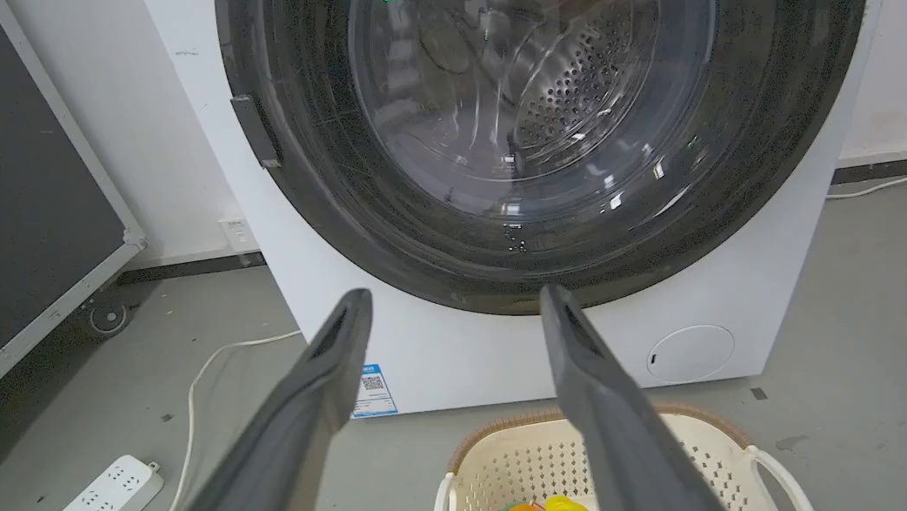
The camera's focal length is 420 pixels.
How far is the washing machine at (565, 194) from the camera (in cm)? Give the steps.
True size ≈ 60.6 cm
Endpoints: (236, 194), (824, 194)
Size in the image = 824 - 236 = 588 px
Depth = focal length * true size / size in the image = 420 * 60.6 / 588 = 43.3 cm
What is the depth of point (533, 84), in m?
0.41
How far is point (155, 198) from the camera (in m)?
1.05
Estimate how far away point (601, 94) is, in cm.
41.3
